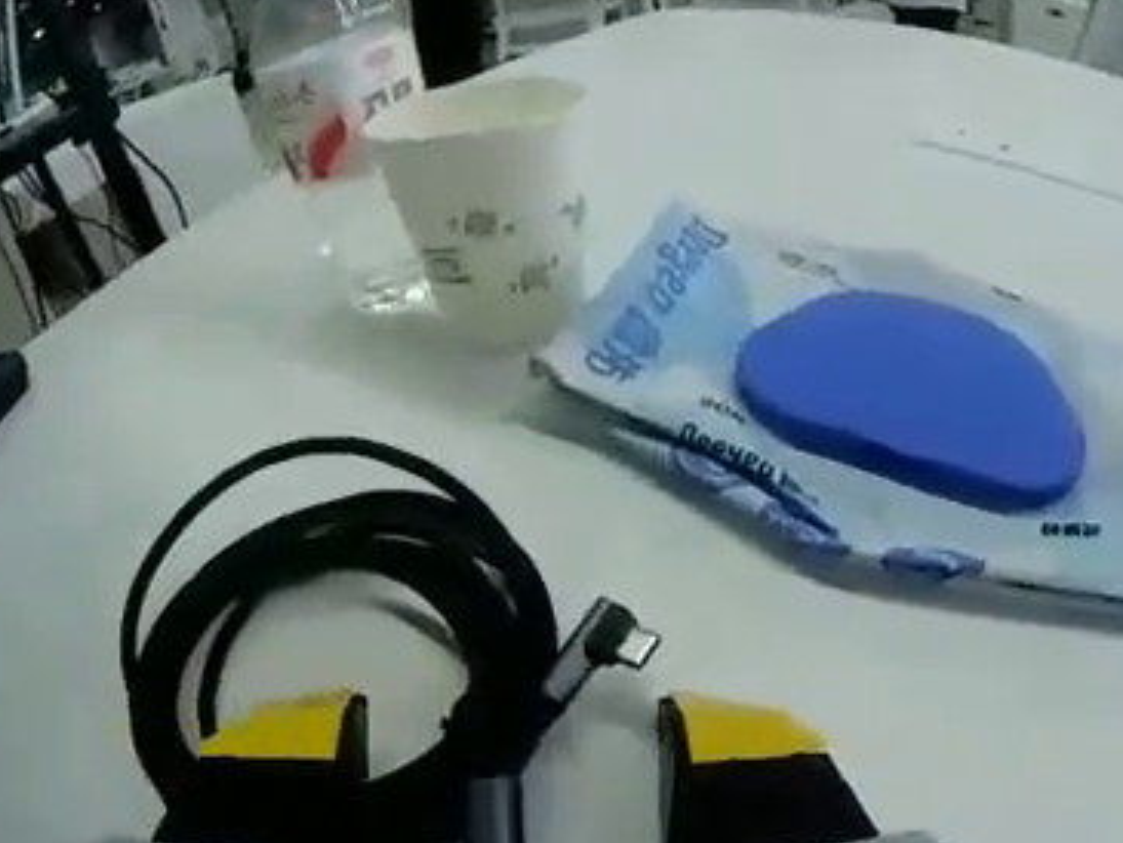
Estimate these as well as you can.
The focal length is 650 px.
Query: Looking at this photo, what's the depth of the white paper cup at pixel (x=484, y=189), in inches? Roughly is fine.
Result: Looks like 7 in.
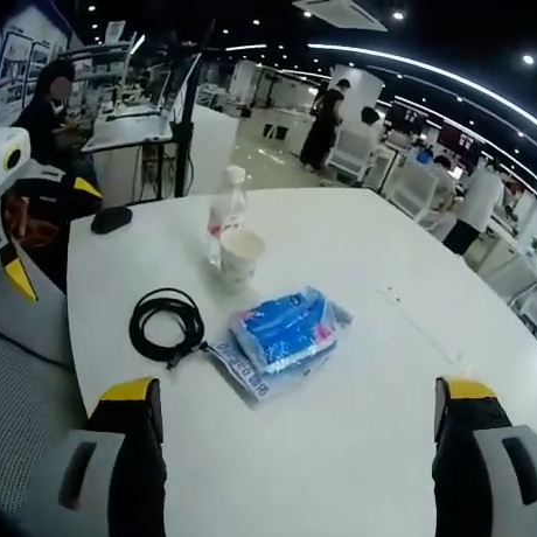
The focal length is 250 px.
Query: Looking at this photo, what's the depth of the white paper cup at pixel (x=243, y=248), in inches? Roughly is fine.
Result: Looks like 14 in.
